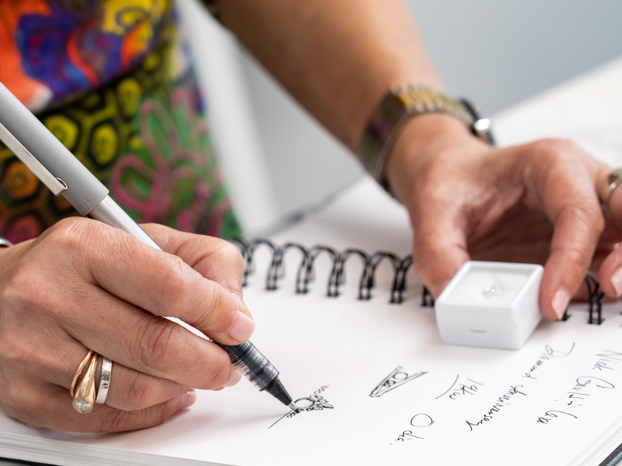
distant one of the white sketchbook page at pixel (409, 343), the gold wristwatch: The gold wristwatch
